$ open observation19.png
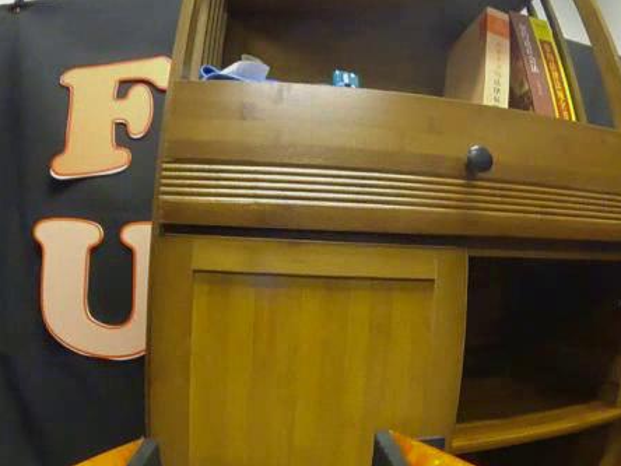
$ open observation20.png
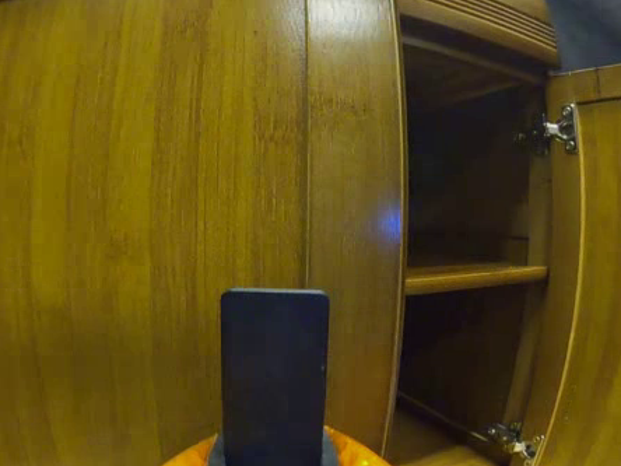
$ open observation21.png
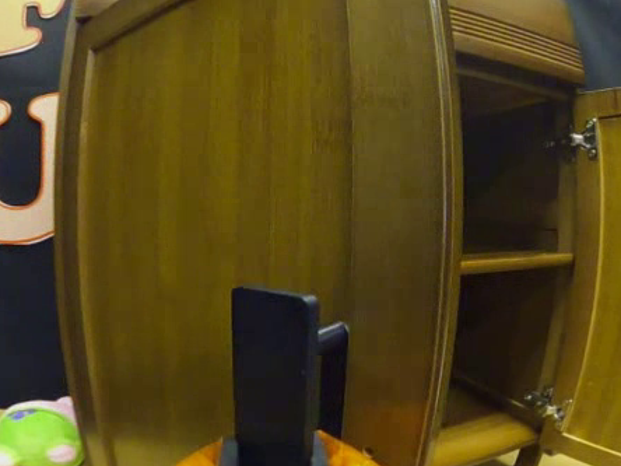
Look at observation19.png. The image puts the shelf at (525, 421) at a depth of 0.430 m.
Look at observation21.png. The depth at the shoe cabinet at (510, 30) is 0.407 m.
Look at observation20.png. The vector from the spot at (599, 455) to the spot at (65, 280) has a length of 0.494 m.
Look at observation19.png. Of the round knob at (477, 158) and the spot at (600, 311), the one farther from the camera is the spot at (600, 311).
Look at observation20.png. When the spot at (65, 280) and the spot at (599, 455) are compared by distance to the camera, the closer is the spot at (65, 280).
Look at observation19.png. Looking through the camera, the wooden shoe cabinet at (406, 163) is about 0.382 m away.
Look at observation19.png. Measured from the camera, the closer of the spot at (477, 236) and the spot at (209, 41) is the spot at (477, 236).
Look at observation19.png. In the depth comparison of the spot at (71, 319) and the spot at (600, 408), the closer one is the spot at (600, 408).
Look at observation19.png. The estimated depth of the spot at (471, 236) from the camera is 0.386 m.
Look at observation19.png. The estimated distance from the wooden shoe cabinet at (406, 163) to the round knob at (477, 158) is 0.065 m.
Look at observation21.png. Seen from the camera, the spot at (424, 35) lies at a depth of 0.131 m.
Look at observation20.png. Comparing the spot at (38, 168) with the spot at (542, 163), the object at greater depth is the spot at (542, 163).
